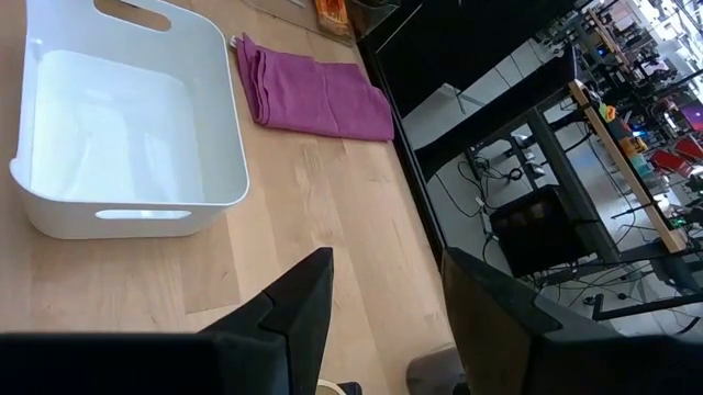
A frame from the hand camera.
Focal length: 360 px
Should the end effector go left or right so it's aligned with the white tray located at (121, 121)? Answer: left
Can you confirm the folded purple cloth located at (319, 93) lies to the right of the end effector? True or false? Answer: False.
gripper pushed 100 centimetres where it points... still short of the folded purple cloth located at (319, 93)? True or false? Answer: False.
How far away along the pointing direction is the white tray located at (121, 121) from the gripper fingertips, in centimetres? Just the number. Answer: 22.9
